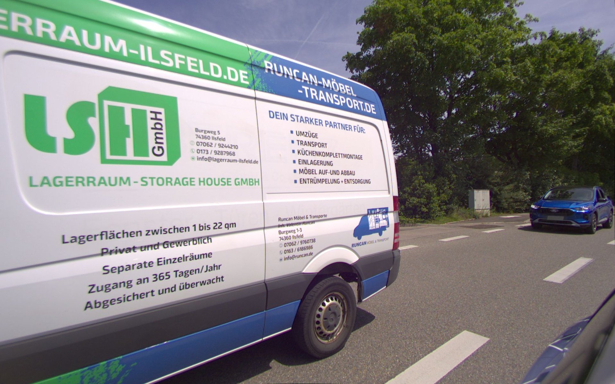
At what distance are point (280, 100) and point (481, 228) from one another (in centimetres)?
1223

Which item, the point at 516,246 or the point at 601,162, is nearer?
the point at 516,246

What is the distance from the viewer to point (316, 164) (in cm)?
280

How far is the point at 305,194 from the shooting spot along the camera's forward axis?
268 centimetres

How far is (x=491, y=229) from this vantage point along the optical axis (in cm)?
1174

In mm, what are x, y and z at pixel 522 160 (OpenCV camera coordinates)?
(13755, -1672, 19991)

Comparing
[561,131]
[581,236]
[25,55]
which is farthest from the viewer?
[561,131]

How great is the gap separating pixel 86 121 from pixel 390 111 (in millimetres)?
3009

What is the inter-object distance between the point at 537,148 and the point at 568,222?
34.6 ft

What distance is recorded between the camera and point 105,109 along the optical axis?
70.4 inches

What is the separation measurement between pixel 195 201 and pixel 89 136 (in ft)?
2.22

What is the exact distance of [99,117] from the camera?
1.76 meters

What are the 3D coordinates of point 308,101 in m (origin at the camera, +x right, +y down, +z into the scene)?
(0.05, -0.74, 2.83)

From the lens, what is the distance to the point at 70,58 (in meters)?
1.70

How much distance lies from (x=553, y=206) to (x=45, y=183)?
14.1 meters

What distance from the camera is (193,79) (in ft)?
7.02

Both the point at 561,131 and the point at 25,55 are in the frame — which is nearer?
the point at 25,55

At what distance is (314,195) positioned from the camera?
9.11 feet

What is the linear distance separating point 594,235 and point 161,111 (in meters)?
13.5

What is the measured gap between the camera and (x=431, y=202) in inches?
582

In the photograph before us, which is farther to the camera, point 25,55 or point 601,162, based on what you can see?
point 601,162

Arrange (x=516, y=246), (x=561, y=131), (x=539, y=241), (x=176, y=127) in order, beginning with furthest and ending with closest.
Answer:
(x=561, y=131) > (x=539, y=241) > (x=516, y=246) > (x=176, y=127)

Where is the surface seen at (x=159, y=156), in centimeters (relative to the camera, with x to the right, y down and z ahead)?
(-89, -19, 196)
